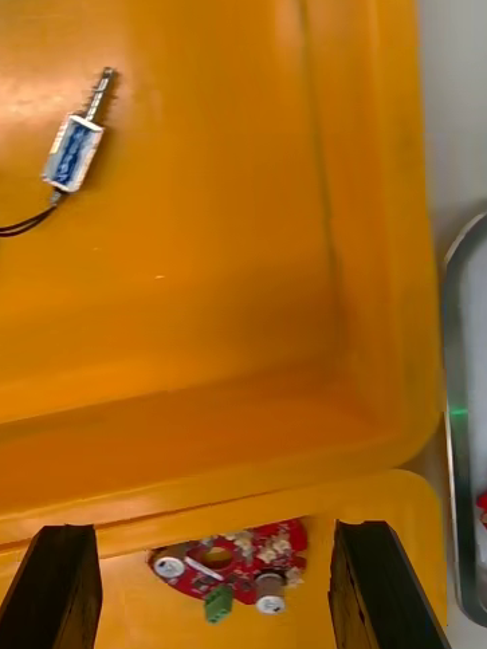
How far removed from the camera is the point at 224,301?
258 mm

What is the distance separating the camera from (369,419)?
229mm

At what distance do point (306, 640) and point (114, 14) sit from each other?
0.37 meters

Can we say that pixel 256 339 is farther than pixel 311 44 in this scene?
Yes

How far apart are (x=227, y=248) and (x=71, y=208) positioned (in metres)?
0.07

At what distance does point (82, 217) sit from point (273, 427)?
127 mm

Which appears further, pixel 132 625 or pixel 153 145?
pixel 132 625

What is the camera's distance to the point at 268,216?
24.5 cm

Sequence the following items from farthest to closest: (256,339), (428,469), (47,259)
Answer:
(428,469), (256,339), (47,259)

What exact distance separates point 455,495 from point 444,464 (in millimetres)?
18

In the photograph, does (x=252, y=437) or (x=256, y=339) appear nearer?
(x=252, y=437)

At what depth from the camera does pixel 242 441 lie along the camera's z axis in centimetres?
23.1

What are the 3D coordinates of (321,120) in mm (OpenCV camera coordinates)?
(34, -90, 228)

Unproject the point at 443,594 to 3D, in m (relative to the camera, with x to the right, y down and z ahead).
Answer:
(0.092, 0.125, 0.255)

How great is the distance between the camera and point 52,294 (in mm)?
247

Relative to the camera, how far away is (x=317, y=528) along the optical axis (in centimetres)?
31.4

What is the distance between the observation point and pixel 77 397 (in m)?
0.27

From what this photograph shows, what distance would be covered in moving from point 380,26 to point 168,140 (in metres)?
0.10

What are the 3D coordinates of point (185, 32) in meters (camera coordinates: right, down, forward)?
(-0.024, -0.122, 0.211)

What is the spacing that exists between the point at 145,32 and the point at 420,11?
0.388 ft

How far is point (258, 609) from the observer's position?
0.34 meters

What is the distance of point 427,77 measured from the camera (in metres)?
0.23

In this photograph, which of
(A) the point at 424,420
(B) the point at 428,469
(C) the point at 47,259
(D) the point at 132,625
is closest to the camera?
(A) the point at 424,420
